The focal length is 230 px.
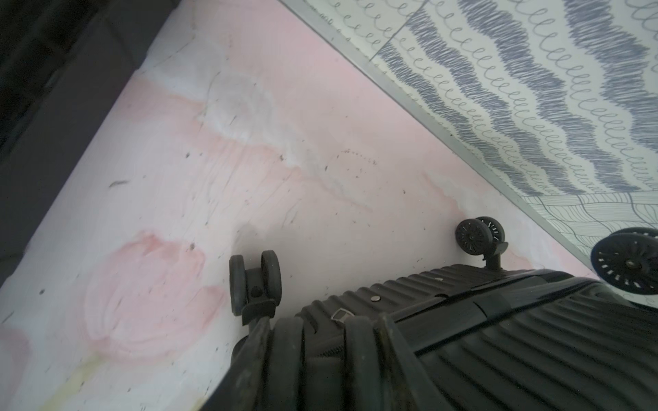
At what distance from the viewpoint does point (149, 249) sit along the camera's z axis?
21.4 centimetres

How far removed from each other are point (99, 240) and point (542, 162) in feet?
1.938

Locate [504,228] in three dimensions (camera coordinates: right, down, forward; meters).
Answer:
(0.323, 0.046, 0.417)

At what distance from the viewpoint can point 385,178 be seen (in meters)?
0.320

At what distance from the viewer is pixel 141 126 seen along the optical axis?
0.704 feet

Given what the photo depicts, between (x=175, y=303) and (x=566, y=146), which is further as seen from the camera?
(x=566, y=146)

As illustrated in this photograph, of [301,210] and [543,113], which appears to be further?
[543,113]

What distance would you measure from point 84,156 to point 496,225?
47.5 centimetres

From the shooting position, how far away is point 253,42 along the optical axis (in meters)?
0.257

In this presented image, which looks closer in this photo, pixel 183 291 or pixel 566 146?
pixel 183 291

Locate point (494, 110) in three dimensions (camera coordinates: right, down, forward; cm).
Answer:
(24.1, -12.1, 33.0)

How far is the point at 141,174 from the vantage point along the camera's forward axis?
0.699ft

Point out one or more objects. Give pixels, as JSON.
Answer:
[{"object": "zip track", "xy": [332, 350]}]

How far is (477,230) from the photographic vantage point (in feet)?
1.076

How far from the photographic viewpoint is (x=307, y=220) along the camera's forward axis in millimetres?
272

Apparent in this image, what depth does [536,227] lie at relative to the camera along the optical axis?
17.93 inches

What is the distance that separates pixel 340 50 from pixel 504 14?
176 millimetres

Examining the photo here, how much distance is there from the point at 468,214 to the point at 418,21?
276mm
